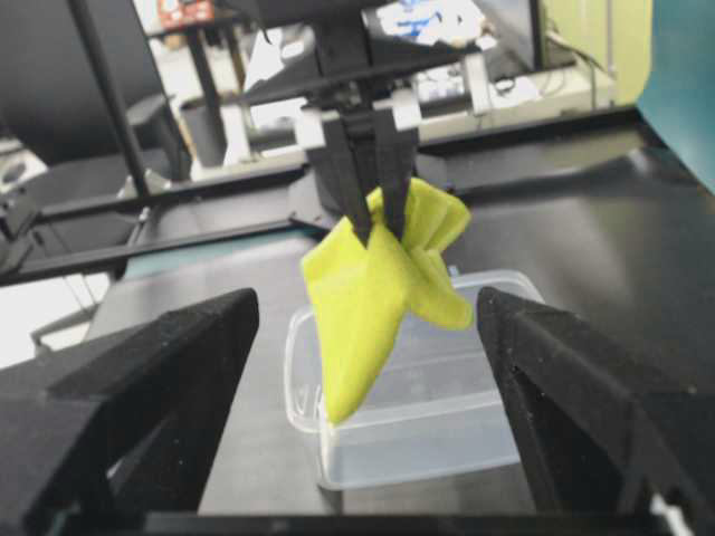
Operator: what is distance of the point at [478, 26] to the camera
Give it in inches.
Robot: 59.4
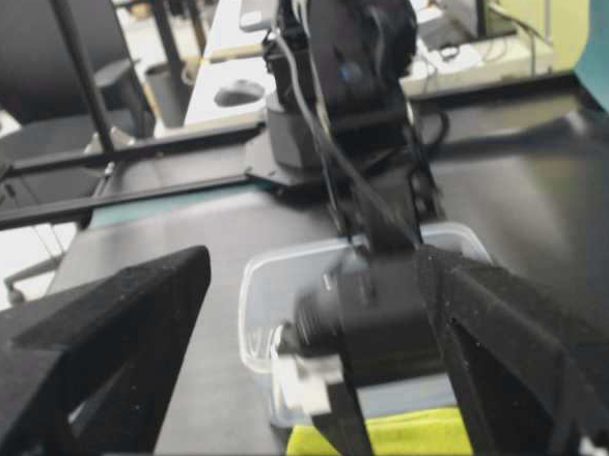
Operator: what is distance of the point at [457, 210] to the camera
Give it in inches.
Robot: 28.3
